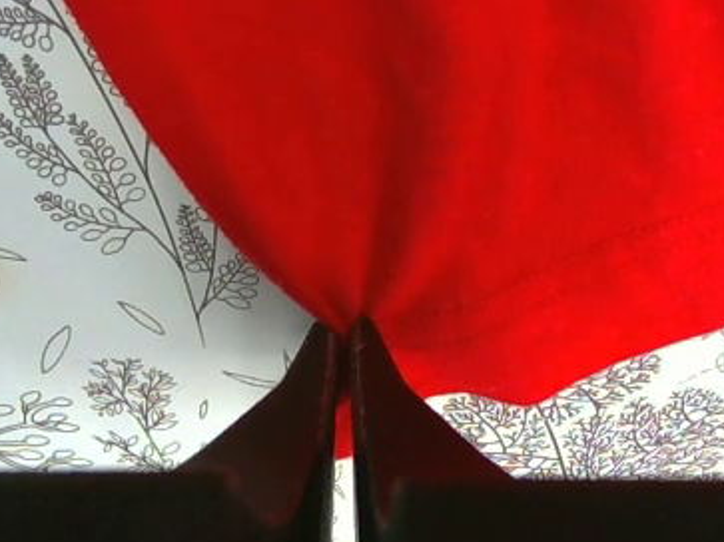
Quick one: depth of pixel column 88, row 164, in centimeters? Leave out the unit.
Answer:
12.2
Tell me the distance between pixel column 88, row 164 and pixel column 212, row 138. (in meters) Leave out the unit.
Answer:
0.020
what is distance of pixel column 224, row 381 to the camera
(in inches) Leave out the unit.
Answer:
6.2
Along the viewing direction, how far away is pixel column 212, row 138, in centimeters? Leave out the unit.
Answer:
12.0
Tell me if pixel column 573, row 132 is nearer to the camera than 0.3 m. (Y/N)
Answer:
Y.
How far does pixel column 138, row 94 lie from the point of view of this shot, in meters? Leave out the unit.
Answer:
0.114
